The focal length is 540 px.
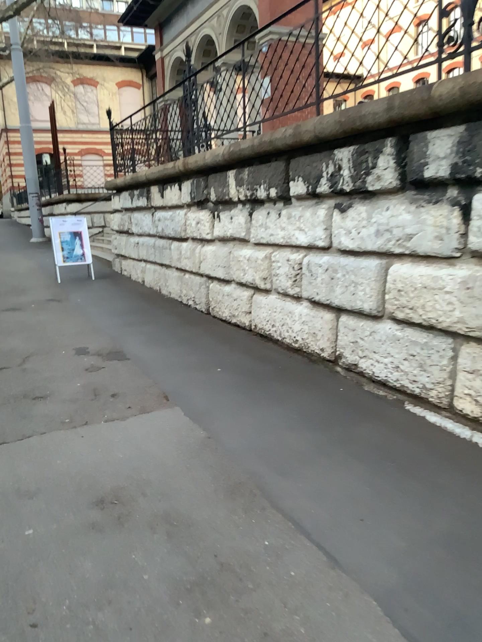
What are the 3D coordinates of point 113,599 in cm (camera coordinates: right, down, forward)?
(-47, 105, 198)

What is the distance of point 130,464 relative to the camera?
2.98 m

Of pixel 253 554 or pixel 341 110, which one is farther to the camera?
pixel 341 110

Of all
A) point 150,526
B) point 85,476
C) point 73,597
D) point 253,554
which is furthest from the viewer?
point 85,476

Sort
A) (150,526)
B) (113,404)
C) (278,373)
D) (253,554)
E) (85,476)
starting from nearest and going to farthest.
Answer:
(253,554), (150,526), (85,476), (113,404), (278,373)

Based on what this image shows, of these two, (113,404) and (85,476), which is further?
(113,404)

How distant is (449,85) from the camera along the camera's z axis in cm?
301

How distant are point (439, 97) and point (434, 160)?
37cm

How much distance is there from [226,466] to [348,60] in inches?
122

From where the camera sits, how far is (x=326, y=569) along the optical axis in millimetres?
2107

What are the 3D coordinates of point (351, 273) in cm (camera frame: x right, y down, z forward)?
(85, -31, 408)

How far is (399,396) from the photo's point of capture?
3.72 m

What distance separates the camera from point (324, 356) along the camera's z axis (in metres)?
4.48

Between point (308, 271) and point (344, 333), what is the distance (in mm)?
689

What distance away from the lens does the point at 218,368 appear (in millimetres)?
4559

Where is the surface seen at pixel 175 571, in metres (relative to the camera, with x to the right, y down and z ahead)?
(-0.25, 1.02, 2.12)

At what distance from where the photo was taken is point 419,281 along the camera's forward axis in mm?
3449

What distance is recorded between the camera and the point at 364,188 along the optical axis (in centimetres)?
395

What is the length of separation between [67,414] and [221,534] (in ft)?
5.87

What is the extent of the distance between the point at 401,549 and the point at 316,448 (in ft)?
3.08

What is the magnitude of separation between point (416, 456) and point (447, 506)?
0.48m

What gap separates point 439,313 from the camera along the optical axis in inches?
130
